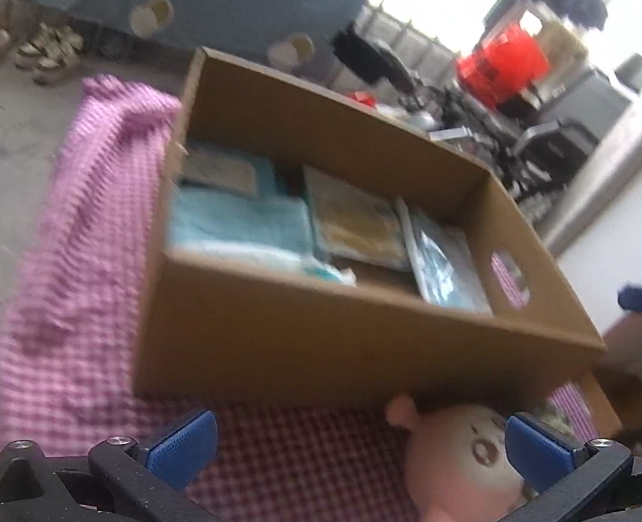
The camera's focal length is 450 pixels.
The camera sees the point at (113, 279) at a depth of 29.9 centimeters.
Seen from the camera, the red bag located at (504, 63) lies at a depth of 131.9 centimeters.
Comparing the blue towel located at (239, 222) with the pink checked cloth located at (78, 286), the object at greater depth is the blue towel.
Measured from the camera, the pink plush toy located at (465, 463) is 24.4 centimeters away.
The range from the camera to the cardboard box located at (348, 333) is 23.4 centimeters.
